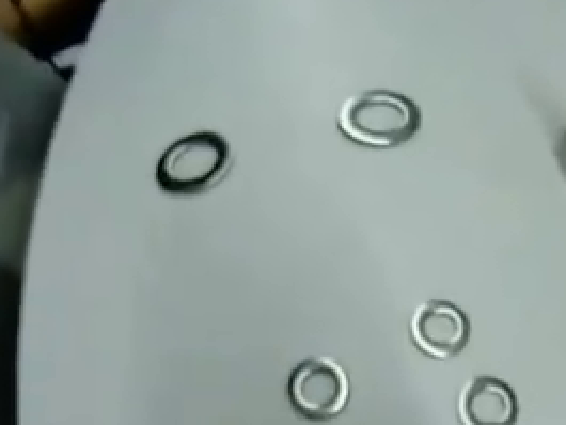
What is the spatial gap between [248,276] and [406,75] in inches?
4.88

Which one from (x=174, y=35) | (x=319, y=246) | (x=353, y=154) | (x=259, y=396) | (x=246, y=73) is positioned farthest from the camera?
(x=174, y=35)

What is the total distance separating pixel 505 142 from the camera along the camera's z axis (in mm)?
174

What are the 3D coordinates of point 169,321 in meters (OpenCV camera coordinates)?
(-0.040, 0.036, 0.150)

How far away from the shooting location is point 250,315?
146mm

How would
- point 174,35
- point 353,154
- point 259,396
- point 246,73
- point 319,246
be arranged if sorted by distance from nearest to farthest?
point 259,396
point 319,246
point 353,154
point 246,73
point 174,35

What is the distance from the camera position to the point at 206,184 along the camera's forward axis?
7.24 inches

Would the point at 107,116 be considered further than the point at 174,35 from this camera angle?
No

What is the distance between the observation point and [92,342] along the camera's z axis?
0.496 feet

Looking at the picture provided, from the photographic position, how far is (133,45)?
0.274 meters

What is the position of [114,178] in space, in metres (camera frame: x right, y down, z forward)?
(-0.077, -0.018, 0.199)

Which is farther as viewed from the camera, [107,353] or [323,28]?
[323,28]

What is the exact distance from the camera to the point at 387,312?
0.452 feet

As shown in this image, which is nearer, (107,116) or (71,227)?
(71,227)

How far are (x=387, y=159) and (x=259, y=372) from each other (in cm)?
9.5

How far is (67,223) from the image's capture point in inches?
7.46

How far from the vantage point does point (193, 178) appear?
0.614ft

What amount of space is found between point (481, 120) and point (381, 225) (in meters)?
0.073

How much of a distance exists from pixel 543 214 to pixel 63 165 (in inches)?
8.69

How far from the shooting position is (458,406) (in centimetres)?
11.6

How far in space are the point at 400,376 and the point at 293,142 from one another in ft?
0.349

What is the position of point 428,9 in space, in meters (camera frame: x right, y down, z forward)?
(0.080, -0.127, 0.247)

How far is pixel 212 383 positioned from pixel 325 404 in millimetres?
37
